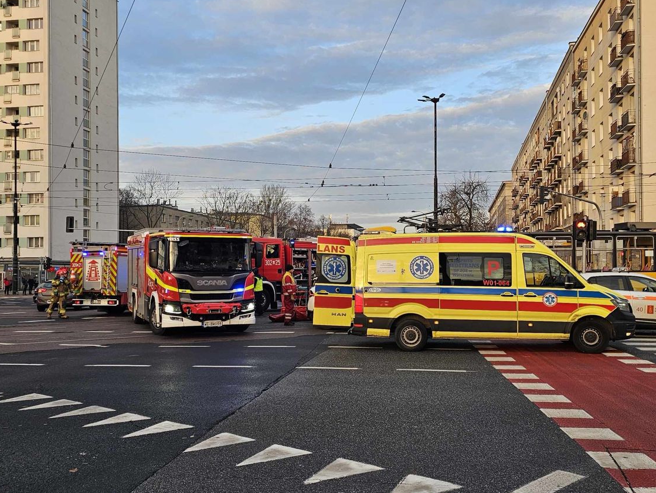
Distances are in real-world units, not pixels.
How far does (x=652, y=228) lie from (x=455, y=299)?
1528 centimetres

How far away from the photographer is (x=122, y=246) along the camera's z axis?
26.7 metres

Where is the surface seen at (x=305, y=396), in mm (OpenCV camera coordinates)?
(-291, 1955, 8566)

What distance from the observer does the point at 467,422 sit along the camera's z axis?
279 inches

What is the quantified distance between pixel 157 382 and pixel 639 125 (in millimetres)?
39023

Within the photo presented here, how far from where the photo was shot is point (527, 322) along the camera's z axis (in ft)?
43.2

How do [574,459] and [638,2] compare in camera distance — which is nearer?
[574,459]

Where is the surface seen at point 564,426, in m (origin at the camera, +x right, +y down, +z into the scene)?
(2.50, 1.90, 6.94)

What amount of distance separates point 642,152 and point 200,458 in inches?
1624

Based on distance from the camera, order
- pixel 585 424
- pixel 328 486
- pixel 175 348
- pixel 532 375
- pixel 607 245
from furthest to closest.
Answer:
1. pixel 607 245
2. pixel 175 348
3. pixel 532 375
4. pixel 585 424
5. pixel 328 486

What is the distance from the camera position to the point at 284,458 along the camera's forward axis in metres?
5.71

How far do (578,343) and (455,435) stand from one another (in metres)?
7.53

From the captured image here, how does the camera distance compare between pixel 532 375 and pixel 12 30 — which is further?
pixel 12 30

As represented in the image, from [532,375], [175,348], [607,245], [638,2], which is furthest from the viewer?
[638,2]

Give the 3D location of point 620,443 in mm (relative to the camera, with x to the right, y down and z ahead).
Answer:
(2782, 1876, 6241)

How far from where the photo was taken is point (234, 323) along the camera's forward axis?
17.0 m

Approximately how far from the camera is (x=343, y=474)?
17.2 feet

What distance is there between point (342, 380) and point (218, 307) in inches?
292

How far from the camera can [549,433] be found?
21.8ft

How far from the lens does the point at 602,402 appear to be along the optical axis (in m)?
8.22

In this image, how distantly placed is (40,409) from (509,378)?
6596mm

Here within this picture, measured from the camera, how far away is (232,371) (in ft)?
35.7
